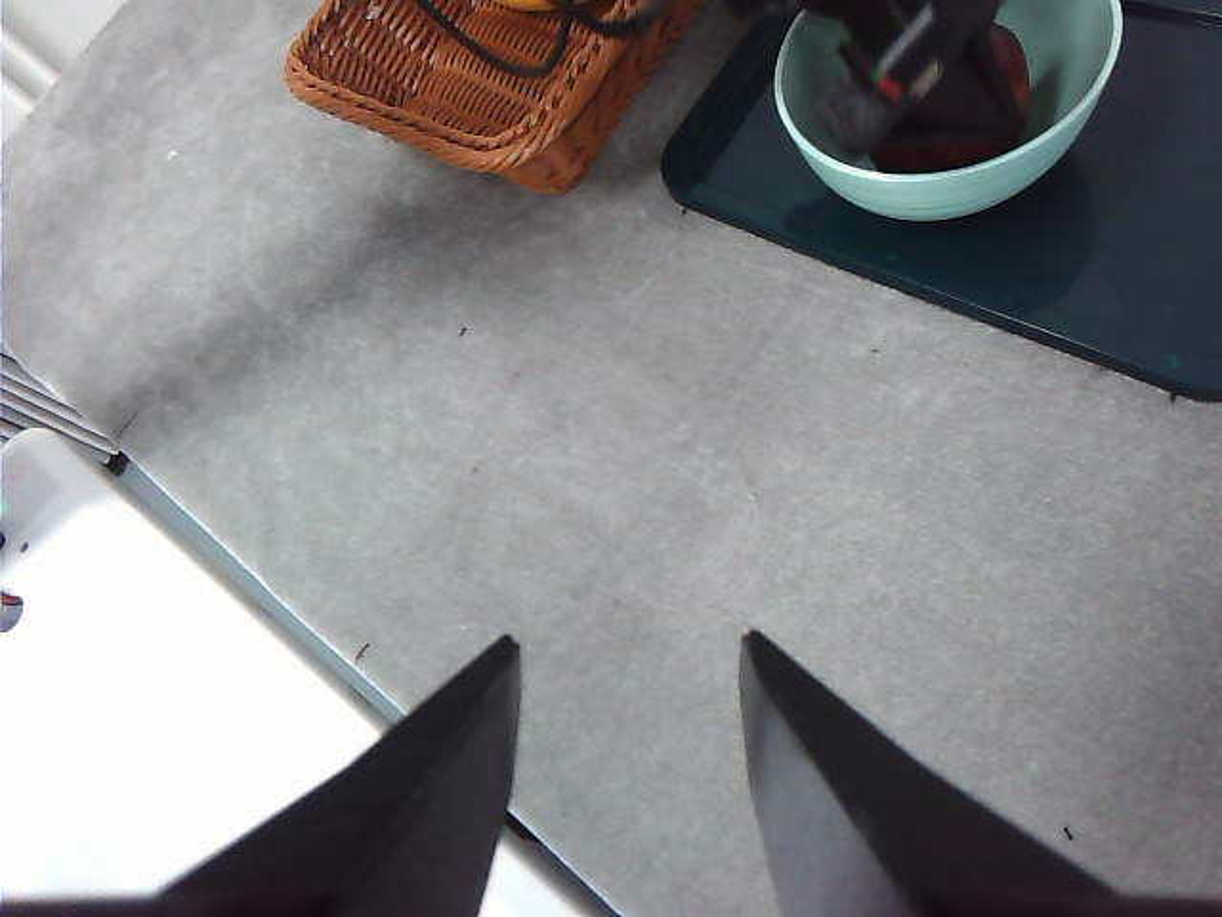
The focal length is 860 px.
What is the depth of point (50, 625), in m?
0.45
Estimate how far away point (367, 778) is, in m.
0.08
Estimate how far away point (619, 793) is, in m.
0.31
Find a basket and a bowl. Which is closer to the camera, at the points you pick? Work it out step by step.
Basket: at (459, 86), depth ~ 48.3 cm
Bowl: at (946, 182), depth ~ 29.7 cm
Compare the depths: 29.7 < 48.3
Answer: bowl
